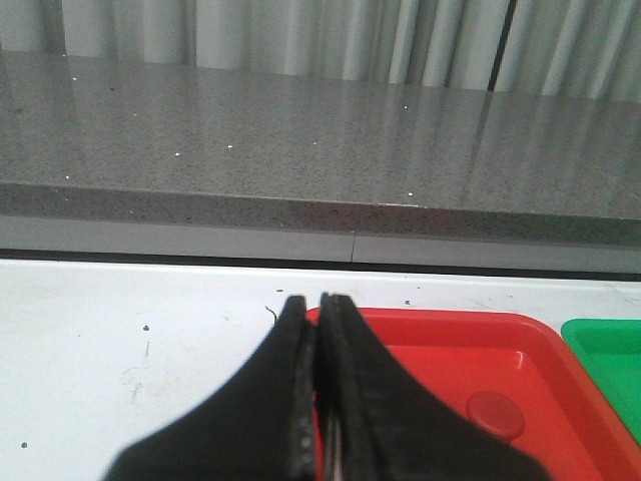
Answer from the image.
How far is the point at 179,18 from the point at 9,444? [cm] Answer: around 92.6 centimeters
So how far away from us is the point at 241,31 in this picture? [cm] Answer: around 107.5 centimeters
what depth is the point at 9,444 at
[cm] Answer: around 36.7 centimeters
